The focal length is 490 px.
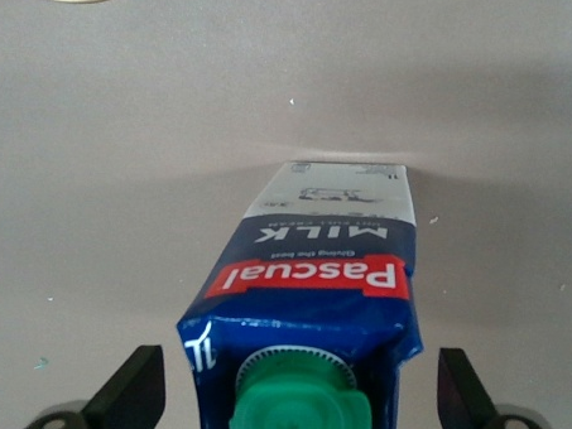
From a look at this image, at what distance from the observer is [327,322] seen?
0.125m

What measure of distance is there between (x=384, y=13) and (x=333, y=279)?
0.188 meters

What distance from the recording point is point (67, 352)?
1.254ft

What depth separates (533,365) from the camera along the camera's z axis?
0.324m

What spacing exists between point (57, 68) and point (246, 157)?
5.07 inches

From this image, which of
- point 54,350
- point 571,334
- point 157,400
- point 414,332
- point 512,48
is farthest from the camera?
point 54,350

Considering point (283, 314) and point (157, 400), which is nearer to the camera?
point (283, 314)

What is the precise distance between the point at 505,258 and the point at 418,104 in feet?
0.375

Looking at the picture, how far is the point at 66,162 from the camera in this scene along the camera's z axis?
1.086ft

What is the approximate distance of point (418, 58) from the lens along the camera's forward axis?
273 millimetres

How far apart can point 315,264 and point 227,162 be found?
6.87 inches

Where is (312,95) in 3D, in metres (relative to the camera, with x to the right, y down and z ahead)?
(0.016, -0.071, 0.290)

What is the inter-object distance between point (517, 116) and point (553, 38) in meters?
0.047

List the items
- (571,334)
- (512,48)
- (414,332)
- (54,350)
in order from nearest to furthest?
(414,332), (512,48), (571,334), (54,350)

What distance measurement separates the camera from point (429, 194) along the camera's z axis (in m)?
0.298

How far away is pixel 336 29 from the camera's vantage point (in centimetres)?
27.6

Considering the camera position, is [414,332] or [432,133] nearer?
[414,332]

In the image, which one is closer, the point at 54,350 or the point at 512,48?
the point at 512,48

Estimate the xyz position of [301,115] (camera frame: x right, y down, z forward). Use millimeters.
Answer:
(10, -60, 295)

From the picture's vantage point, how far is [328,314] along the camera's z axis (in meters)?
0.127

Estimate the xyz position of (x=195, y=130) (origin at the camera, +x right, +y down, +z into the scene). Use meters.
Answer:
(-0.056, -0.053, 0.310)

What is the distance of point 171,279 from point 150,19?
0.555ft

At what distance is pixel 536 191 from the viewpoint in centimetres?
28.6
